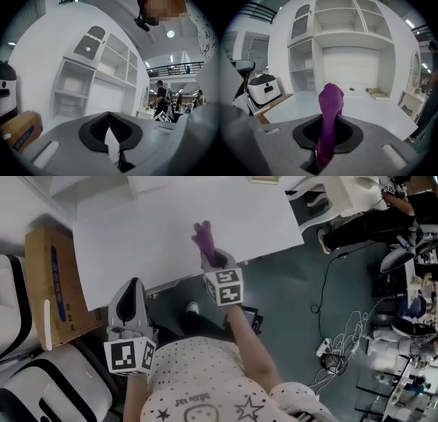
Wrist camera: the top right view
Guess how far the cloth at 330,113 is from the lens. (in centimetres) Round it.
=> About 9 cm from the camera.
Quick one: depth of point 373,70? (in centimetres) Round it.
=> The depth is 49 cm.
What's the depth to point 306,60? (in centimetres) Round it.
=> It's 59 cm away.
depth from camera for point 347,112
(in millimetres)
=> I'd estimate 272 mm.
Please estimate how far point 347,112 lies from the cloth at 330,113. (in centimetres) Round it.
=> Looks like 23 cm.
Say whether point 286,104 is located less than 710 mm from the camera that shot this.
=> Yes.
